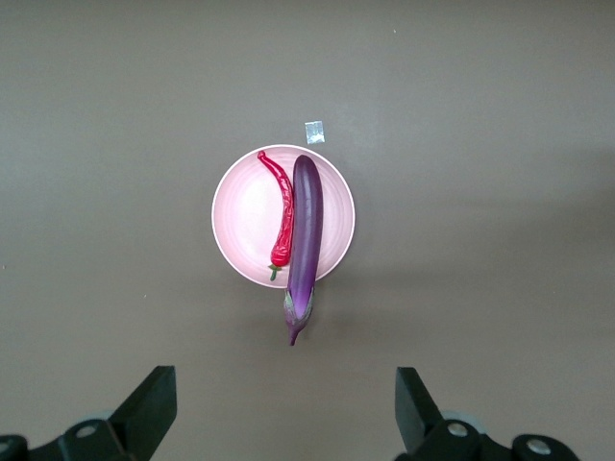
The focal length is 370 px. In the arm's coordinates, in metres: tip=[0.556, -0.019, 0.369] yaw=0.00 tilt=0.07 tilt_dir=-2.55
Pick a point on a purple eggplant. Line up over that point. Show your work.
Purple eggplant: at (306, 230)
Spot straight below the gripper: (317, 251)
Gap right in the image: about -0.014 m
Gap up in the image: about 0.027 m
Image right, in the arm's axes = (cos(yaw), sin(yaw)) = (cos(0.00), sin(0.00)) = (1.000, 0.000)
Image up, in the arm's axes = (-sin(yaw), cos(yaw)) = (0.000, 1.000)
Move = gap right * image right + gap up * image up = -0.014 * (1.000, 0.000) + 0.027 * (0.000, 1.000) = (-0.014, 0.027) m
Target = tip + move = (0.556, -0.019) + (-0.014, 0.027) = (0.542, 0.008) m
Length of the move = sqrt((-0.014)^2 + 0.027^2) = 0.030 m
Already lined up (within 0.02 m)? 0.030 >= 0.02, so no
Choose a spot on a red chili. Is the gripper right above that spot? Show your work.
Red chili: at (287, 216)
Spot straight below the gripper: (317, 251)
Gap right in the image: about -0.042 m
Gap up in the image: about 0.042 m
Image right, in the arm's axes = (cos(yaw), sin(yaw)) = (cos(0.00), sin(0.00)) = (1.000, 0.000)
Image up, in the arm's axes = (-sin(yaw), cos(yaw)) = (0.000, 1.000)
Move = gap right * image right + gap up * image up = -0.042 * (1.000, 0.000) + 0.042 * (0.000, 1.000) = (-0.042, 0.042) m
Target = tip + move = (0.556, -0.019) + (-0.042, 0.042) = (0.514, 0.023) m
Length of the move = sqrt((-0.042)^2 + 0.042^2) = 0.059 m
Lined up (within 0.02 m)? 0.059 >= 0.02, so no
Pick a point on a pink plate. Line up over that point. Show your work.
Pink plate: at (245, 206)
Spot straight below the gripper: (317, 251)
Gap right in the image: about -0.103 m
Gap up in the image: about 0.055 m
Image right, in the arm's axes = (cos(yaw), sin(yaw)) = (cos(0.00), sin(0.00)) = (1.000, 0.000)
Image up, in the arm's axes = (-sin(yaw), cos(yaw)) = (0.000, 1.000)
Move = gap right * image right + gap up * image up = -0.103 * (1.000, 0.000) + 0.055 * (0.000, 1.000) = (-0.103, 0.055) m
Target = tip + move = (0.556, -0.019) + (-0.103, 0.055) = (0.453, 0.036) m
Length of the move = sqrt((-0.103)^2 + 0.055^2) = 0.117 m
Already lined up (within 0.02 m)? 0.117 >= 0.02, so no
